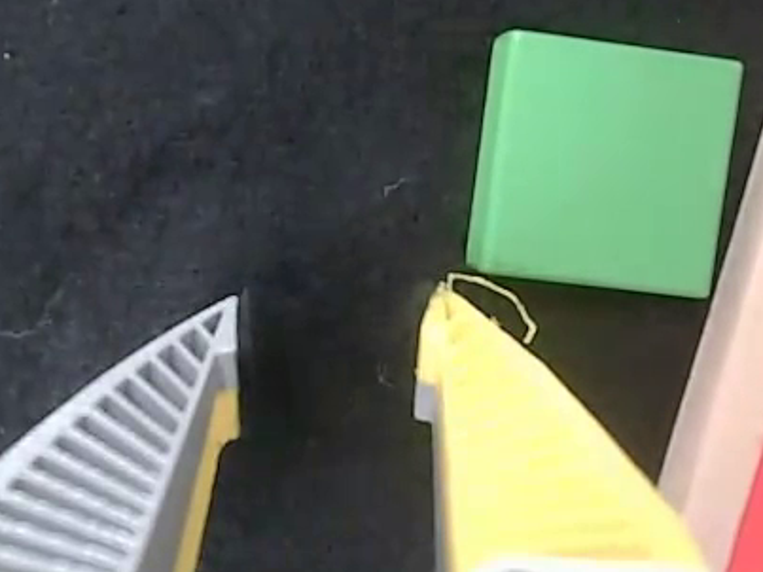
(1) After turning this image 90 degrees to the right, is the green square in the bottom or top half? Return JSON.
Solution: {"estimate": "bottom"}
(2) If you stood where the camera is, facing the same way, which way, right or left, would you turn your head to look straight at the green square? Return JSON.
Solution: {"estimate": "right"}
